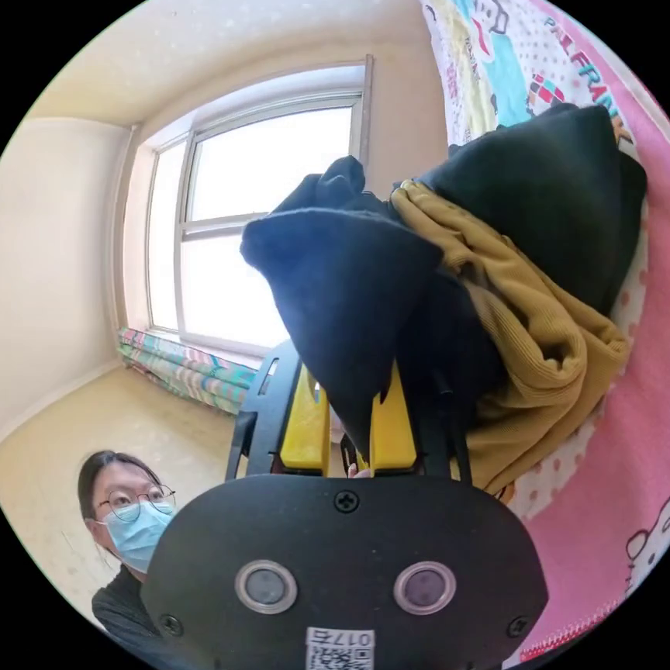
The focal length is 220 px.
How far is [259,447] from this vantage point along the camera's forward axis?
6.3cm

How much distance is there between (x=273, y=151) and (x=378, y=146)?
2.144 ft

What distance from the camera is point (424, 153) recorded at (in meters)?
0.670

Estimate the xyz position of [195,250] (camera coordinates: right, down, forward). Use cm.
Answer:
(-94.5, -56.3, 122.3)

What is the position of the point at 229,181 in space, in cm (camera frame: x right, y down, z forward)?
(-67.2, -94.7, 106.4)

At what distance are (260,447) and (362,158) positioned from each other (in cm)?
107.2

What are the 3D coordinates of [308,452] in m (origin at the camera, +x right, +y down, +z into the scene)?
(-0.009, 0.037, 0.062)

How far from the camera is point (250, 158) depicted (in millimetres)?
1003

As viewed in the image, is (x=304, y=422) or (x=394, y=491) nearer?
(x=394, y=491)

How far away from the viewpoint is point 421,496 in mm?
43

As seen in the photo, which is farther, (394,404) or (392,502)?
(394,404)

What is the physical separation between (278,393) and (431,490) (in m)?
0.061

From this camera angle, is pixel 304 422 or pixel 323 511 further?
pixel 304 422

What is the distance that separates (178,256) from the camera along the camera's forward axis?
1230mm

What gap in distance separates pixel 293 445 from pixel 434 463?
0.148ft

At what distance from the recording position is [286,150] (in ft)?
3.137

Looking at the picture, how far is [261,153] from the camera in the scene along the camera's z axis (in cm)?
98.4

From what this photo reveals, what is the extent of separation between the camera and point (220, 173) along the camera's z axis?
41.79 inches

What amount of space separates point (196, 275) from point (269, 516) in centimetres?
159.5

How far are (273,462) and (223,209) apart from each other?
1.496 meters

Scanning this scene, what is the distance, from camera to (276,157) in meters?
0.976
